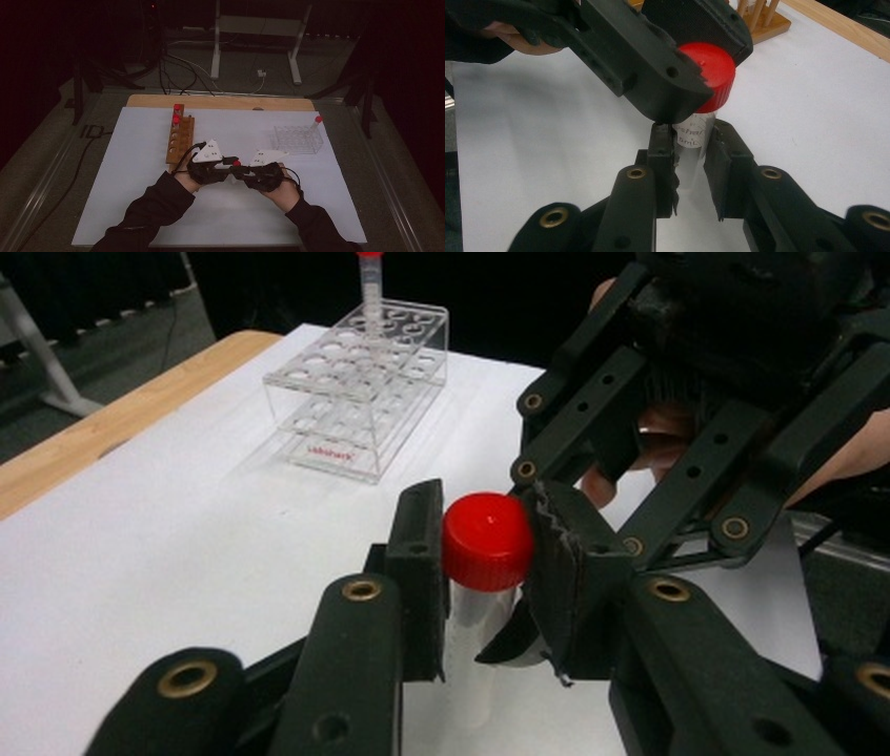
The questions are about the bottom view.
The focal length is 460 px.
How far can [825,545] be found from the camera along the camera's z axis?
113.6 cm

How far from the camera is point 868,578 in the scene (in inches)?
41.71

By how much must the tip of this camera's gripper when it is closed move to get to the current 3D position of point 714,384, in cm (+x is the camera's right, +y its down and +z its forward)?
(6.4, -4.0, 1.0)

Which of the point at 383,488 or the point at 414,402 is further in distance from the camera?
the point at 414,402

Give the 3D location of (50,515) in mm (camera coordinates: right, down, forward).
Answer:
(-272, 7, 311)

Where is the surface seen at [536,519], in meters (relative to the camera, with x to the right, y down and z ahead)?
(0.018, 0.003, 0.089)

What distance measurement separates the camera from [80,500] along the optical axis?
0.322 meters

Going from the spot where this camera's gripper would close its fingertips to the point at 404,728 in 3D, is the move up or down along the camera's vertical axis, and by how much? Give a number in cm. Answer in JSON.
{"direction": "down", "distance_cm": 9.8}

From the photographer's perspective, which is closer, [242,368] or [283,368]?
[283,368]

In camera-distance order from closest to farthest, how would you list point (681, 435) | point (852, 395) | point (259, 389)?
1. point (852, 395)
2. point (681, 435)
3. point (259, 389)

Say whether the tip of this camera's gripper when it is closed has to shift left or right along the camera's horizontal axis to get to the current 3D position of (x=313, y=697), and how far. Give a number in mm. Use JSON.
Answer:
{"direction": "left", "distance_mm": 24}

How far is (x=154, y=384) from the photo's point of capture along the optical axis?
0.476 metres

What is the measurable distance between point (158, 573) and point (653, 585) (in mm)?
295

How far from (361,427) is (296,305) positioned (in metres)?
1.224

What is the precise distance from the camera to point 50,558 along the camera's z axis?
0.934 ft

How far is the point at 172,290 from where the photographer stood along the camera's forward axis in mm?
2196

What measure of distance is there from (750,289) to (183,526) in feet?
1.067

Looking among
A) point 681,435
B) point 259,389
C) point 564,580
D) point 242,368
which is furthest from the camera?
point 242,368

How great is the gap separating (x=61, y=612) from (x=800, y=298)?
13.89 inches

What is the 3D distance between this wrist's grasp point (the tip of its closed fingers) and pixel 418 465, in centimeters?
24.7

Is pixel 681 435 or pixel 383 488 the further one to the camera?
pixel 383 488

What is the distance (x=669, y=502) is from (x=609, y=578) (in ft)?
0.155

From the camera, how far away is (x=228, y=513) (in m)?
0.315

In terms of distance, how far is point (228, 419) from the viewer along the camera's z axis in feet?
1.303

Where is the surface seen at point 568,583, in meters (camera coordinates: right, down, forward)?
(0.020, 0.013, 0.076)

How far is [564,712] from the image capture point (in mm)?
220

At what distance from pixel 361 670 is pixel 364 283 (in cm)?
38.4
